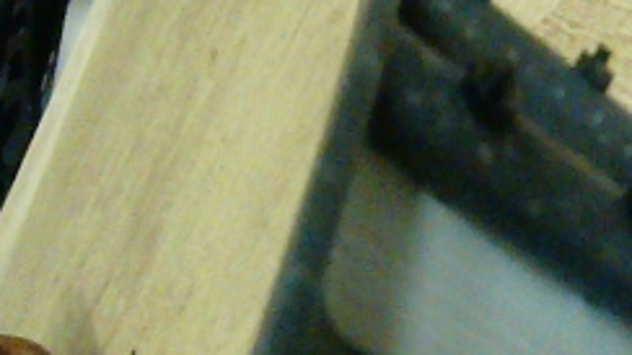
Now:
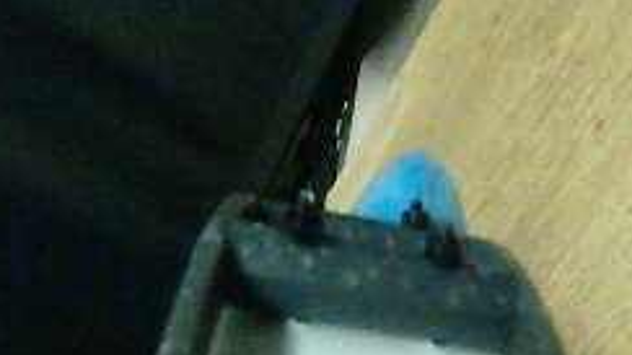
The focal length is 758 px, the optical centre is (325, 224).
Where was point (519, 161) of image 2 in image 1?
[165, 94]
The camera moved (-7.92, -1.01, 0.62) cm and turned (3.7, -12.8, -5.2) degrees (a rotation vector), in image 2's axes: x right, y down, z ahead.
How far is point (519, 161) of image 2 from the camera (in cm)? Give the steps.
In image 1: (165, 94)
Lens distortion: small
Corrected for the turn = (165, 94) rotated by (-3.7, 12.8, 5.2) degrees = (347, 140)
Shift in x = 347 - 519 = -172 px
Pixels from centre = 347 - 325 = 22 px
Depth = (focal length · move right - pixels from centre · move ahead) / shift = (758 · (-7.92) - 22 · 0.62) / (-172) = (-6003.36 - 13.64) / (-172) = -6017 / (-172) = 35.0 cm
